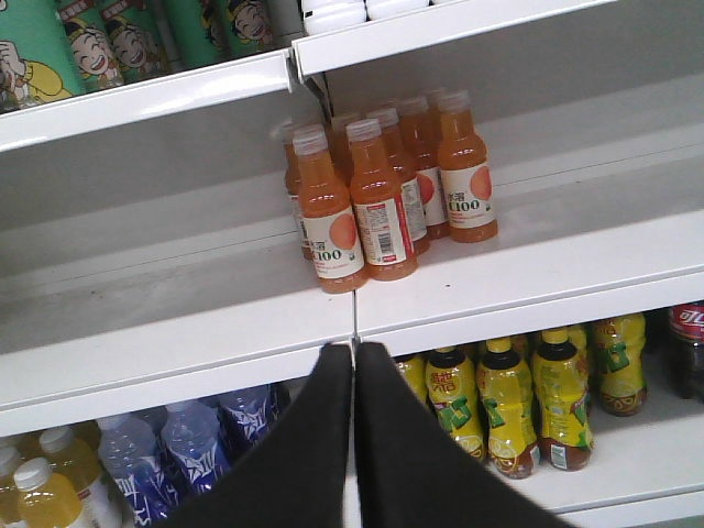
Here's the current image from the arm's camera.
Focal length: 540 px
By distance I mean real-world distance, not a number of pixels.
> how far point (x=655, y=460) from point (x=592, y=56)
22.1 inches
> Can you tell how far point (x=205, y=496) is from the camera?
2.5 inches
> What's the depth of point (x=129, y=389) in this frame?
23.4 inches
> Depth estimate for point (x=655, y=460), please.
27.7 inches
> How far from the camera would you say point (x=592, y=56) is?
31.5 inches
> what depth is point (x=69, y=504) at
27.4 inches
